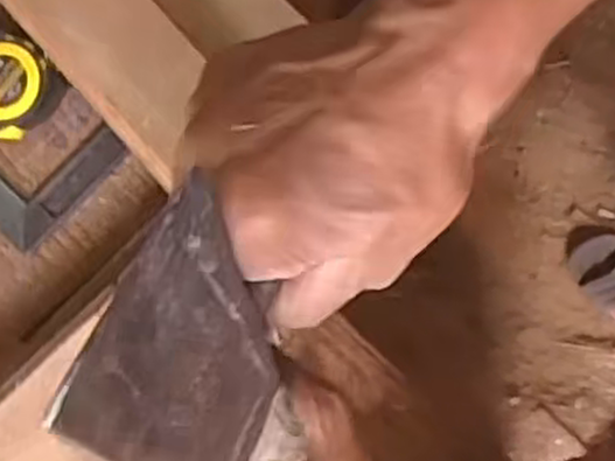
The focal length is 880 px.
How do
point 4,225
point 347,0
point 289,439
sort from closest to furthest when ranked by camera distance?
point 289,439 → point 4,225 → point 347,0

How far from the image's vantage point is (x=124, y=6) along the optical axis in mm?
543

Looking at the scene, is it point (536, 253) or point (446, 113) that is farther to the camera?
point (536, 253)

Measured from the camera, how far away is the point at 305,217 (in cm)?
26.9

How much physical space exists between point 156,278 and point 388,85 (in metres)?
0.10

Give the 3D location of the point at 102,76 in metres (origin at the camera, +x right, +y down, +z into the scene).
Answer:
(-0.125, -0.094, 0.543)

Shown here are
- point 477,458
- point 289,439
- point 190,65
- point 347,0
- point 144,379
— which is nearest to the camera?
point 144,379

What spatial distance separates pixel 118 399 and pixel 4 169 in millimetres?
464

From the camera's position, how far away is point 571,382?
4.109 ft

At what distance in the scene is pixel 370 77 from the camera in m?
0.28

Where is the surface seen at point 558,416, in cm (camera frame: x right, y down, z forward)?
(35.4, 26.2, 123.2)

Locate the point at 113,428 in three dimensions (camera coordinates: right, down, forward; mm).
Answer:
(-47, 48, 221)

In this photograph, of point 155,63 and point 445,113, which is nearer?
point 445,113

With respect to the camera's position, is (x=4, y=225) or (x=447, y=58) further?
(x=4, y=225)

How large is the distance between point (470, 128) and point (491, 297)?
1.05 m

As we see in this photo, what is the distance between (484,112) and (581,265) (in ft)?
3.45

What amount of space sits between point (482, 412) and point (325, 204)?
1080 millimetres

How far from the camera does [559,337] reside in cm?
127.5

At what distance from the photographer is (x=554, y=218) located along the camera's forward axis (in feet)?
4.33

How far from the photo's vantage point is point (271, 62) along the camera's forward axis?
29.2 cm

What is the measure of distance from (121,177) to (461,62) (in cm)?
40.0

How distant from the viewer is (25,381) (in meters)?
0.55

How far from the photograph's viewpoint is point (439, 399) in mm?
1296
